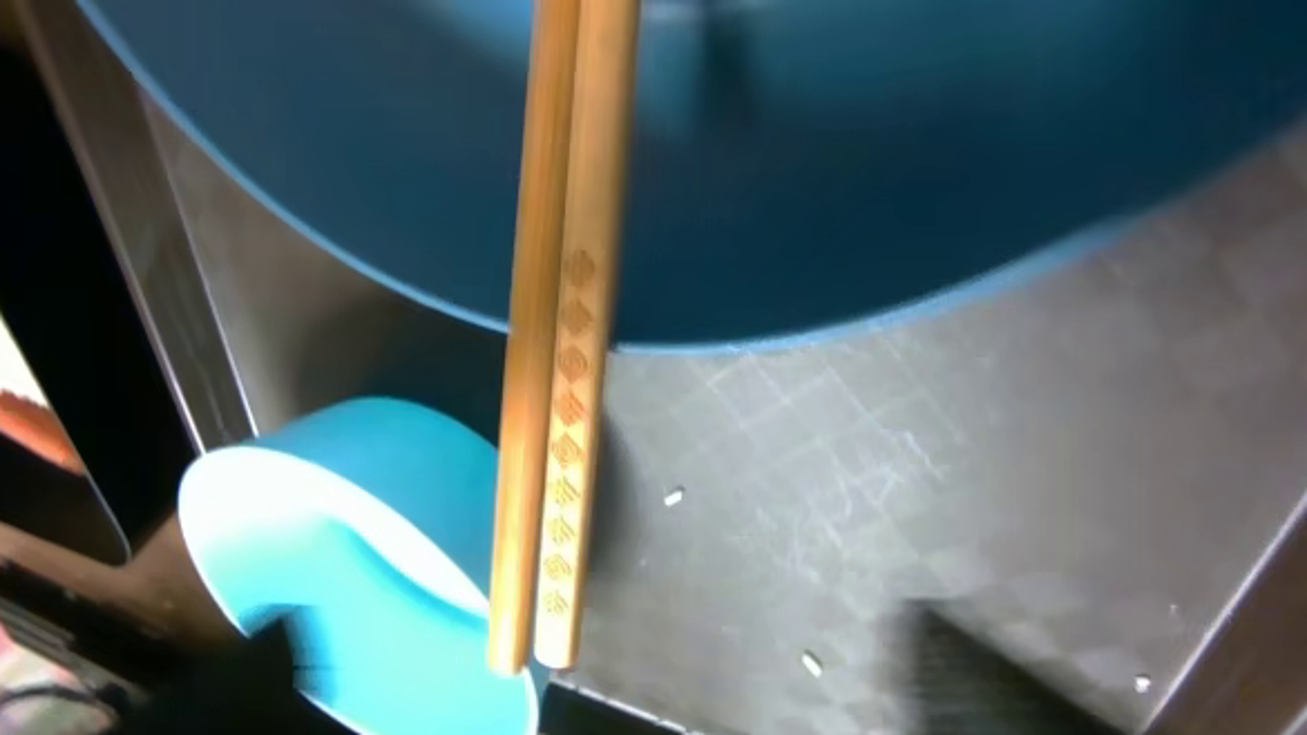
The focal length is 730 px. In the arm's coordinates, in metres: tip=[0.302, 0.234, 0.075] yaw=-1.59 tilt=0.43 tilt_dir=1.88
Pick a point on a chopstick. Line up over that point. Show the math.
Chopstick: at (555, 412)
Spot straight below the gripper: (745, 369)
Offset right in the image ≈ -0.017 m
Offset up in the image ≈ 0.020 m, after correcting for the viewing angle (in raw pixels, the point is below the landing spot)
Image right, in the arm's axes = (cos(yaw), sin(yaw)) = (cos(-1.59), sin(-1.59)) = (-0.019, -1.000)
Image up, in the arm's axes = (-sin(yaw), cos(yaw)) = (1.000, -0.019)
Move = offset right × image right + offset up × image up = -0.017 × (-0.019, -1.000) + 0.020 × (1.000, -0.019) = (0.020, 0.017) m
New position = tip + move = (0.302, 0.234) + (0.020, 0.017) = (0.322, 0.251) m
Length of the move = √(0.020² + 0.017²) = 0.026 m
Lined up already (within 0.02 m)? 0.026 ≥ 0.02, so no
